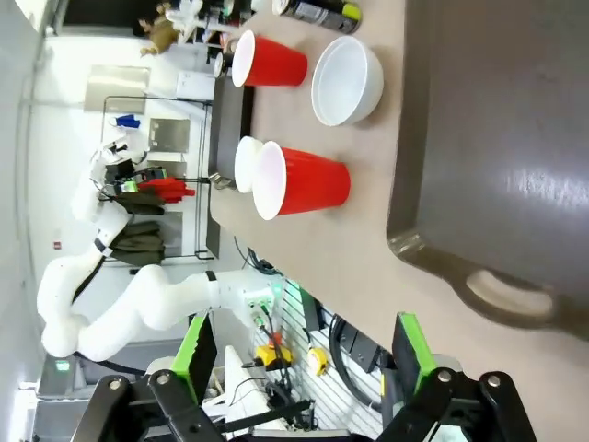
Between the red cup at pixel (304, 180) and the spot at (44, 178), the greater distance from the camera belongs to the spot at (44, 178).
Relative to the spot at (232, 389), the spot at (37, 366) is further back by 2106 millimetres.
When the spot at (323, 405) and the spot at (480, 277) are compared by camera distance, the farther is the spot at (323, 405).
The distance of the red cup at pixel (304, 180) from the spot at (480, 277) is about 224 millimetres.
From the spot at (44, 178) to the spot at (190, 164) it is 2057 millimetres.
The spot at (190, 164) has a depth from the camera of 4238 millimetres.
